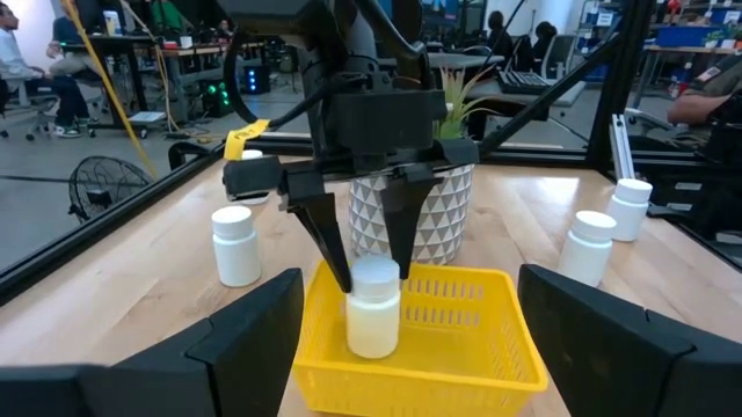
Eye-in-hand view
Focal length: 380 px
[request] How far to go forward till I'm level with the bottle at (375, 297)? I need it in inches. Roughly is fine. Digits only.
[reply] 5
[request] How far to go forward till I'm level with the bright yellow shallow plastic basket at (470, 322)? I need it in inches. Roughly is fine. Digits only.
[reply] 6
[request] Given the wrist camera frame, should the end effector be moved up or down to point directly at the bright yellow shallow plastic basket?
[reply] down
[request] How far across, left or right, is the bright yellow shallow plastic basket from the jaws? I need it in inches. Roughly is fine. Digits only. Count right as positive.
[reply] 3
